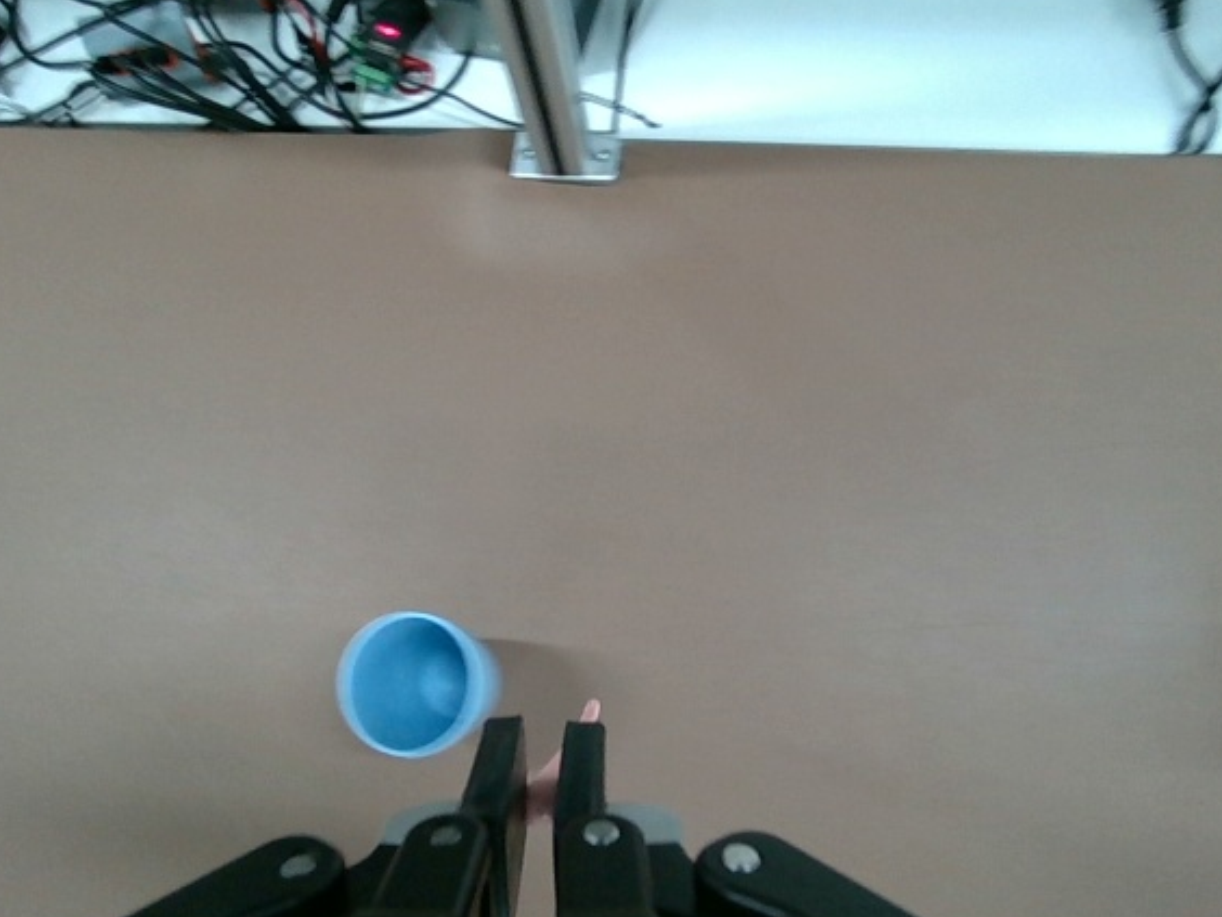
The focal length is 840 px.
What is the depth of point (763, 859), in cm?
10.8
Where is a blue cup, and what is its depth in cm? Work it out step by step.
Position in the image: (414, 686)
Endpoints: (366, 744), (458, 629)
Size in pixels = √((458 - 366)² + (744 - 629)²) = 147 px
Actual size ≈ 8.7 cm
Distance = focal length × actual size / size in pixels = 840 × 8.7 / 147 = 49.7 cm
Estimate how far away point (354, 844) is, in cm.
54.0
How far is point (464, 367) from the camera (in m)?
0.617
